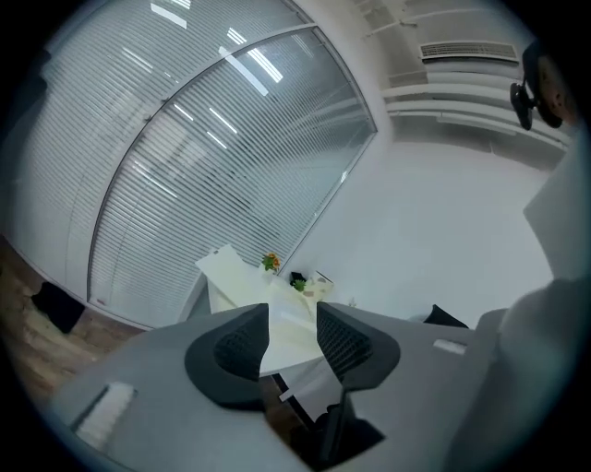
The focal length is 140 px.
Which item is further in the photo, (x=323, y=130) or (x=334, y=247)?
(x=334, y=247)

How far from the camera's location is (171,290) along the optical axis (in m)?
0.566

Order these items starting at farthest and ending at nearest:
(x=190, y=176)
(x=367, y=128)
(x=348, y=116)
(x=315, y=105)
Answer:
(x=367, y=128) → (x=348, y=116) → (x=315, y=105) → (x=190, y=176)

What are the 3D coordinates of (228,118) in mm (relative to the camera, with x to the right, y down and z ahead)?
(-301, -528, 486)

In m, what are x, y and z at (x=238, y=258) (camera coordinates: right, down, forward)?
(-0.260, 0.111, 0.610)

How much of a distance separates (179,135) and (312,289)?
1.088 meters

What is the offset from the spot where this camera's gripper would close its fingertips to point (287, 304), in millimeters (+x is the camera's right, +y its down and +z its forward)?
(-42, 266, 480)

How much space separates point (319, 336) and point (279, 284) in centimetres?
62.2

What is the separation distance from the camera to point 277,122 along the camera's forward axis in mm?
618

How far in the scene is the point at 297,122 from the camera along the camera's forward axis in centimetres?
67.8

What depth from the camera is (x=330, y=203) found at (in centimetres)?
101.0

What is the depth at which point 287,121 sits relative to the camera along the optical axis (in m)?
0.644

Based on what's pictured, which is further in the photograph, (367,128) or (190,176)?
(367,128)

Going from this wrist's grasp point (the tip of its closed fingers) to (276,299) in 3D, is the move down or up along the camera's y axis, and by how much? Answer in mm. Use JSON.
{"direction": "down", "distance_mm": 230}

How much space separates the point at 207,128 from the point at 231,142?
126 mm

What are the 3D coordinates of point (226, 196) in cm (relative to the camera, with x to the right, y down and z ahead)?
(-33.3, -18.5, 62.7)

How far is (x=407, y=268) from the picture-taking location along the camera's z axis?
0.711 metres

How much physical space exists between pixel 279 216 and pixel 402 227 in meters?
0.859

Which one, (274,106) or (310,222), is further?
(310,222)

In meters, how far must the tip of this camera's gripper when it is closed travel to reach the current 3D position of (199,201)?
0.667

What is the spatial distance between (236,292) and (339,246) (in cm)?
89.2

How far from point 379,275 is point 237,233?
906 mm

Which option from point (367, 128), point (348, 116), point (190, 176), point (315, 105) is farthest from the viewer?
point (367, 128)

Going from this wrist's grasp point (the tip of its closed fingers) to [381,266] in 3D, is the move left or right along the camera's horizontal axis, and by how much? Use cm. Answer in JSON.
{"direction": "right", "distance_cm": 56.5}

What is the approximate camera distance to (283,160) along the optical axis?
725 millimetres

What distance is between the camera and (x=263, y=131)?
0.601 m

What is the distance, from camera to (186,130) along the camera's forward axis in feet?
1.343
